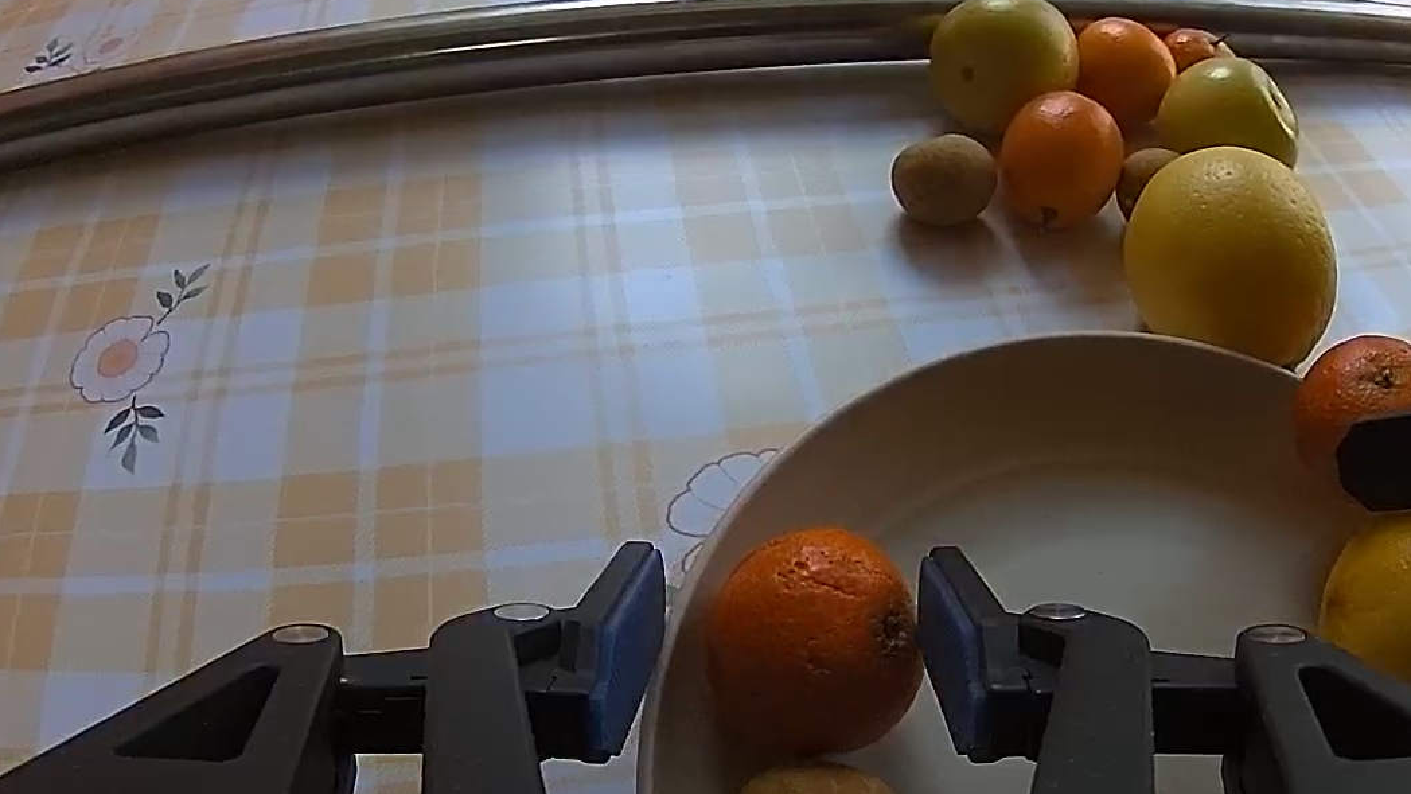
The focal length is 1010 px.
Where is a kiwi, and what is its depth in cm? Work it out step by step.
Location: (943, 182)
Opposite edges: (893, 192), (997, 171)
Size in the image = sqrt((997 - 893)^2 + (192 - 171)^2) = 106 px
Physical size: about 3.0 cm
Distance from the camera = focal length * physical size / size in the image = 1010 * 3.0 / 106 = 28.6 cm
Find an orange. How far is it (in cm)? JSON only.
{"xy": [813, 660], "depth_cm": 15.3}
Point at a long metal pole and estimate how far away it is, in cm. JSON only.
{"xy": [402, 67], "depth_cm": 29.7}
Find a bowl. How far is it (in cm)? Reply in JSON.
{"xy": [1102, 485], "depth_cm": 21.9}
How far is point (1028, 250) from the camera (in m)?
0.28
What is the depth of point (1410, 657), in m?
0.16
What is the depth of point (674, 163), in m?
0.30
